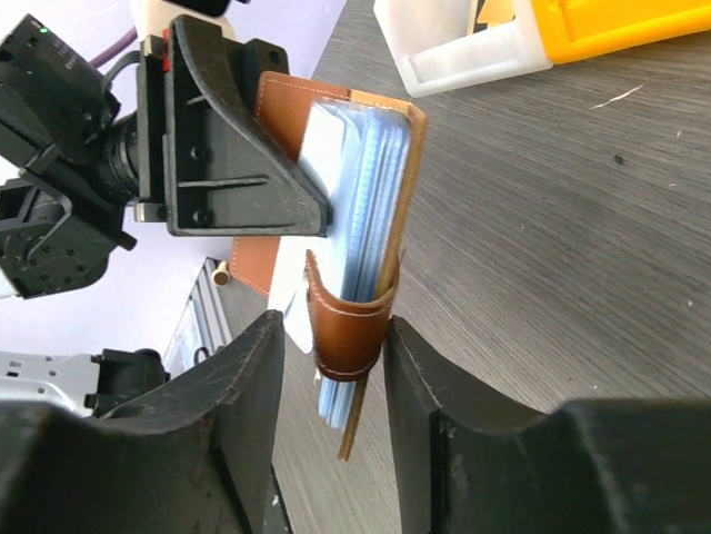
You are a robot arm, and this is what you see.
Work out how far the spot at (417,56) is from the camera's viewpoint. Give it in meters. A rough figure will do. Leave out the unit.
0.33

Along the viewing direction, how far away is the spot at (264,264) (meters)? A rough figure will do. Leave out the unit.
0.22

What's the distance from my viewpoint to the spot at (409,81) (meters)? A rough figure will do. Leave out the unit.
0.34

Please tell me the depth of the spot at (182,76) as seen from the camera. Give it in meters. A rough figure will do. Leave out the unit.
0.22

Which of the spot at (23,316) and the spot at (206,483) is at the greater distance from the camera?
spot at (23,316)

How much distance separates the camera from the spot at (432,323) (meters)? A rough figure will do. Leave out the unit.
0.31

